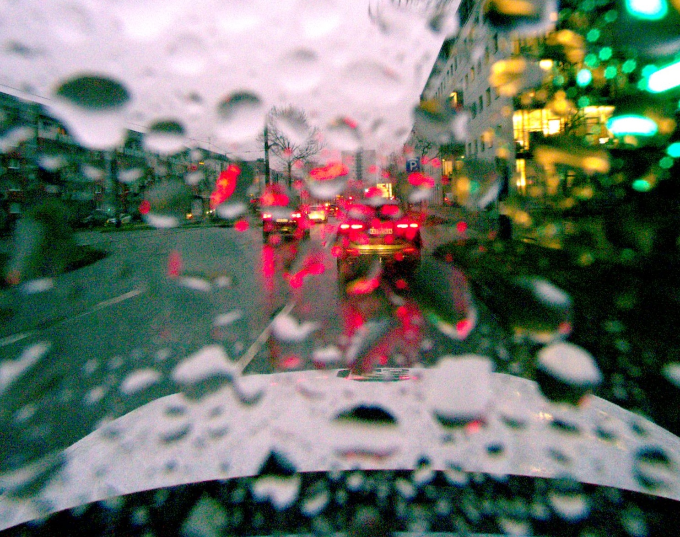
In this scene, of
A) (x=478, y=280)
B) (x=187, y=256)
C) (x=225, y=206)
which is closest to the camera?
(x=478, y=280)

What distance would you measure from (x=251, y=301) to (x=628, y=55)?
232 inches

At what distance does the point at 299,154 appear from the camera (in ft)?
138

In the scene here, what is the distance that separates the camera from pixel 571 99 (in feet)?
20.2

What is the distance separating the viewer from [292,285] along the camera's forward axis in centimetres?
876

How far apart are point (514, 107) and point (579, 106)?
26.5 m

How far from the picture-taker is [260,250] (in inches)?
749

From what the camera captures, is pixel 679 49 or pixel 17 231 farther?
pixel 17 231

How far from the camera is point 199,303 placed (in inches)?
281

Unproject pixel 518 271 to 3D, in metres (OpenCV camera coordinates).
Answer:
(3.12, 0.06, 7.66)

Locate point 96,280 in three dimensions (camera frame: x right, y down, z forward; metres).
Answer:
(-5.07, 0.20, 9.78)

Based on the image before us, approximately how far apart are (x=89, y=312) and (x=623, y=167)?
110 feet

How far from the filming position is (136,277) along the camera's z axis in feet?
32.8

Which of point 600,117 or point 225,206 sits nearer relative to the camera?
point 600,117

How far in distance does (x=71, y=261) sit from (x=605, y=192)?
31.8m

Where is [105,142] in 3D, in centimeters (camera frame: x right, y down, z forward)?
(-3794, -2026, 7226)

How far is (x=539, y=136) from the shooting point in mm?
24288

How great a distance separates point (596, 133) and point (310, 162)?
25032mm

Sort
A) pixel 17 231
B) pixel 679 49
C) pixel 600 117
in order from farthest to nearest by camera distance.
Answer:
pixel 17 231 → pixel 600 117 → pixel 679 49

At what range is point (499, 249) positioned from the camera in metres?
11.0

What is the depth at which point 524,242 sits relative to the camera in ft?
41.1

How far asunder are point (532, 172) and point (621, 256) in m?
22.9

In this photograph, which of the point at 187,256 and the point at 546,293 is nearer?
the point at 546,293
